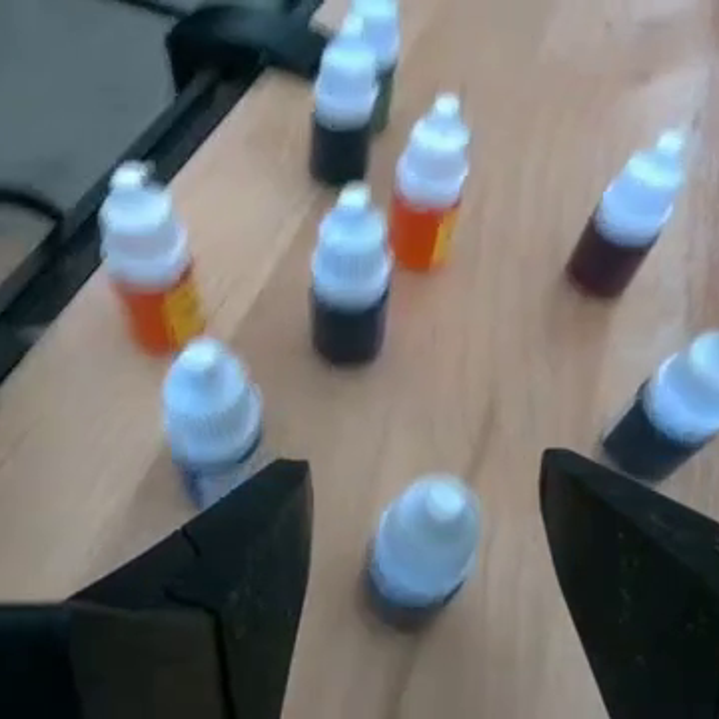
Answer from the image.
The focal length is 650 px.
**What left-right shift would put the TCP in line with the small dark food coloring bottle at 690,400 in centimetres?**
5.5 cm right.

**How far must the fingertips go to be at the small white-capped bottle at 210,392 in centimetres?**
Around 4.0 cm.

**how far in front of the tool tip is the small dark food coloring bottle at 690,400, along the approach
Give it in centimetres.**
Around 2.4 cm.

